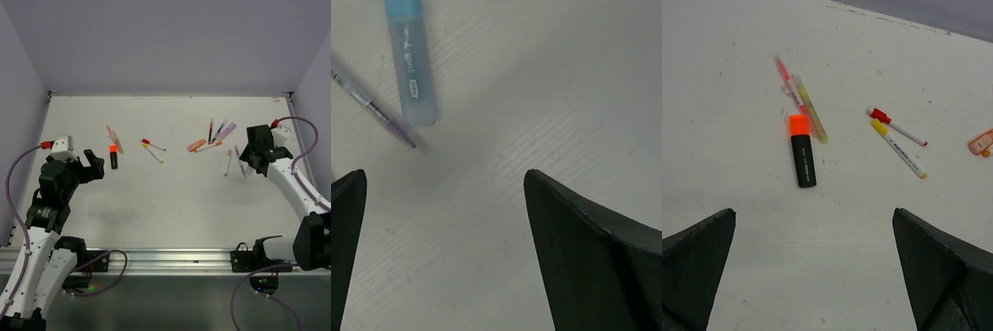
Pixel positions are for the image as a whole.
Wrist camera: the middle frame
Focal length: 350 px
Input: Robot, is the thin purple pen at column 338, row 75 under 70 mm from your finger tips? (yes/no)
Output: No.
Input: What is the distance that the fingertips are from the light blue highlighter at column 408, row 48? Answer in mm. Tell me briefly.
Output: Straight-line range from the fingertips to the light blue highlighter at column 408, row 48: 128 mm.
